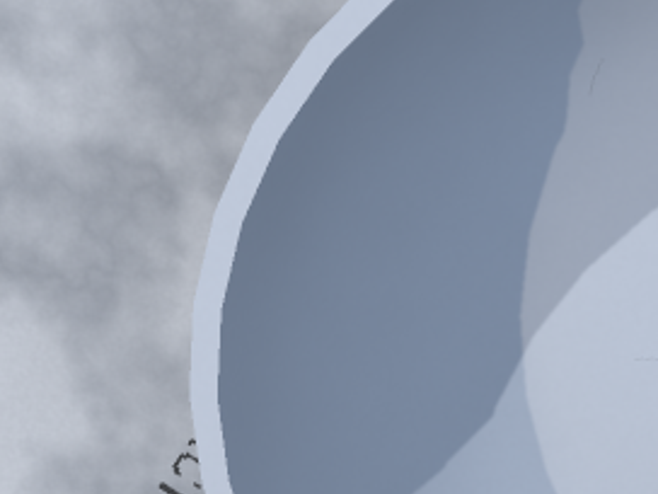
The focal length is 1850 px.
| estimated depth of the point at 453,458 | 22 centimetres. |
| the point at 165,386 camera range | 23 centimetres. |
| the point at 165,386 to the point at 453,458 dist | 4 centimetres. |
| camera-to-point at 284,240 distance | 20 centimetres. |
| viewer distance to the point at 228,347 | 19 centimetres. |
